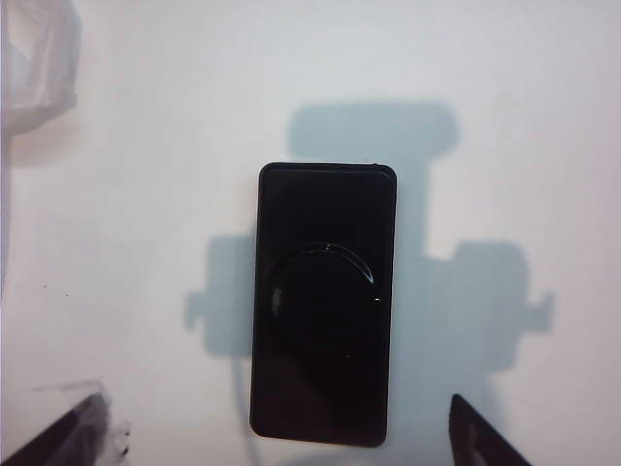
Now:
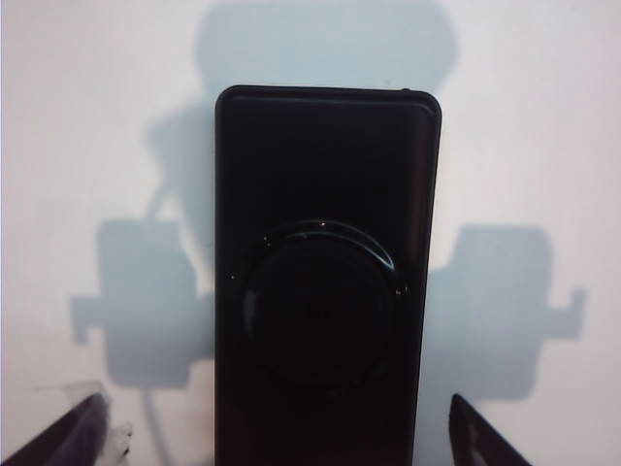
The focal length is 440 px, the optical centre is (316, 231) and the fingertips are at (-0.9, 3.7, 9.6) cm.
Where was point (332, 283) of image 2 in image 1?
[329, 283]
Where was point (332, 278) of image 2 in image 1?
[329, 279]
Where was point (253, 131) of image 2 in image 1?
[281, 189]
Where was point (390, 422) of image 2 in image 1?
[369, 384]
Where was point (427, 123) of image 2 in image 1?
[386, 184]
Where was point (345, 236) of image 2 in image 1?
[338, 252]
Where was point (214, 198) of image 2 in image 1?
[256, 230]
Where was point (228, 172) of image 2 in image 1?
[265, 213]
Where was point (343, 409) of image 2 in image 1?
[336, 372]
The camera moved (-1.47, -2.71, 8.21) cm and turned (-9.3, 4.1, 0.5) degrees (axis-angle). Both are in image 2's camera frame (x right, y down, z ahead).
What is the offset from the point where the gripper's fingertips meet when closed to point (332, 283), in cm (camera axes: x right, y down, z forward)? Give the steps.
Same point in image 1: (329, 283)
Lens distortion: small
Corrected for the turn = (329, 283) rotated by (9.3, -4.1, -0.5) degrees = (298, 211)
Shift in y = 211 - 283 = -72 px
Pixels from centre = 211 - 231 = -20 px
Depth = (focal length * move down - pixels from centre * move ahead) / shift = (440 * (-2.71) - (-20) * 8.21) / (-72) = (-1192.4 - (-164.2)) / (-72) = -1028.2 / (-72) = 14.3 cm
Right of the camera = (x - centre x) * depth / focal length = (332 - 316) * 14.3 / 440 = 0.5 cm
Down from the camera = (y - centre y) * depth / focal length = (283 - 231) * 14.3 / 440 = 1.7 cm
Offset = (right, down, depth) - fingertips = (0.5, 1.7, 14.3) - (-0.9, 3.7, 9.6) = (1.4, -2.0, 4.7) cm
Would closing now pinch that exact spot? no
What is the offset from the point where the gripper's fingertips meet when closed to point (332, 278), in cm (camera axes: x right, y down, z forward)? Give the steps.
Same point in image 1: (329, 279)
Lens distortion: small
Corrected for the turn = (329, 279) rotated by (9.3, -4.1, -0.5) degrees = (298, 207)
Shift in y = 207 - 278 = -71 px
Pixels from centre = 207 - 231 = -24 px
Depth = (focal length * move down - pixels from centre * move ahead) / shift = (440 * (-2.71) - (-24) * 8.21) / (-71) = (-1192.4 - (-197.04)) / (-71) = -995.36 / (-71) = 14.0 cm
Right of the camera = (x - centre x) * depth / focal length = (332 - 316) * 14.0 / 440 = 0.5 cm
Down from the camera = (y - centre y) * depth / focal length = (278 - 231) * 14.0 / 440 = 1.5 cm
Offset = (right, down, depth) - fingertips = (0.5, 1.5, 14.0) - (-0.9, 3.7, 9.6) = (1.4, -2.2, 4.4) cm
Would closing now pinch that exact spot? no
